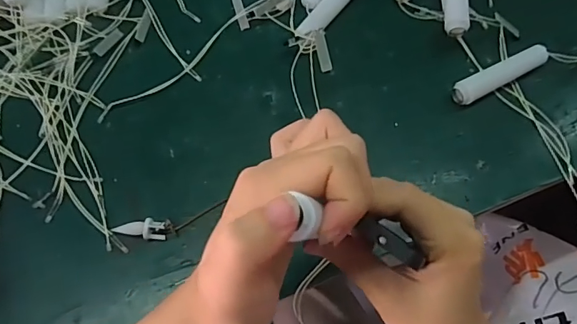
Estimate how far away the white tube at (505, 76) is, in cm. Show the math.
Edges: (453, 98), (547, 50)
True size ≈ 8.8 cm
Size in the image = √((547 − 453)² + (98 − 50)²) = 106 px
Focal length ≈ 480 px
Depth = focal length × true size ÷ size in the image = 480 × 8.8 ÷ 106 = 39.8 cm
